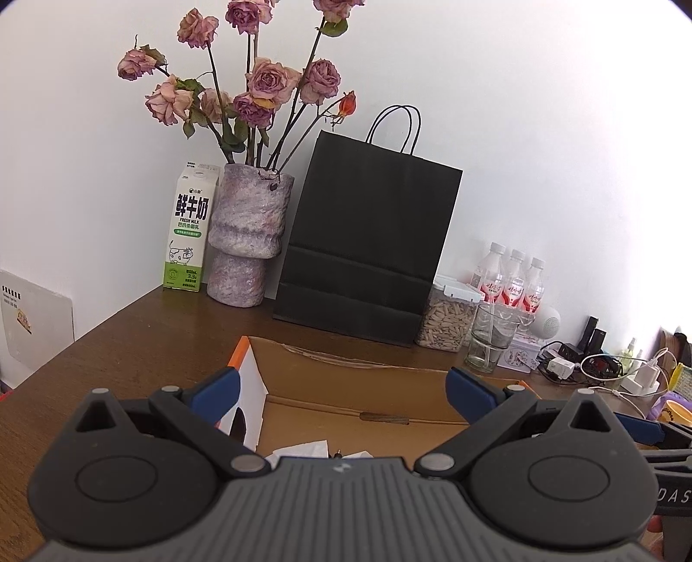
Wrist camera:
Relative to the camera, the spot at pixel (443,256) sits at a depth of 65.0 cm.
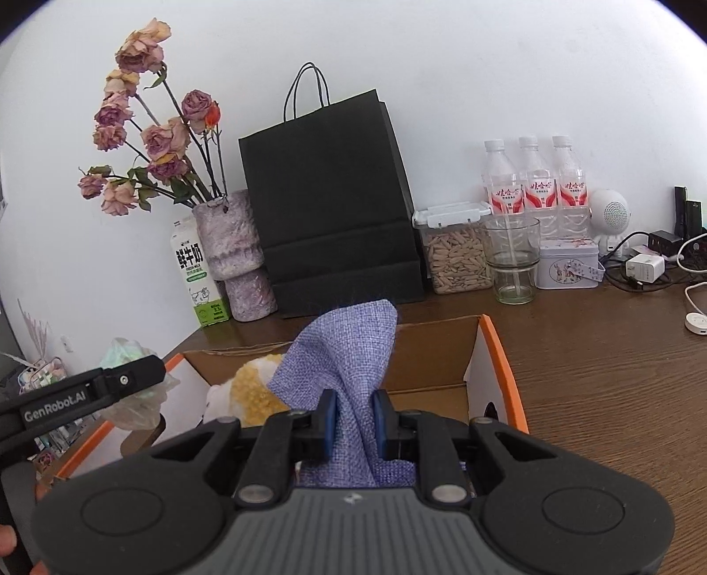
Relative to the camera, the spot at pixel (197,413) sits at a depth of 32.6 cm.
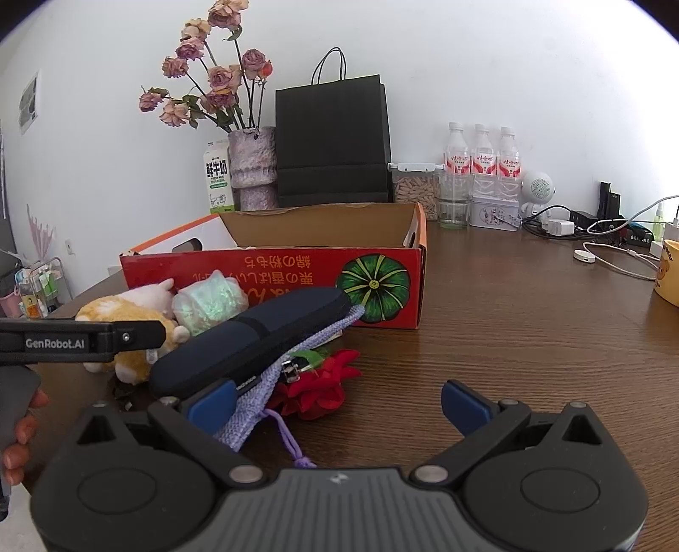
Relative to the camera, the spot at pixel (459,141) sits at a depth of 60.2 cm.
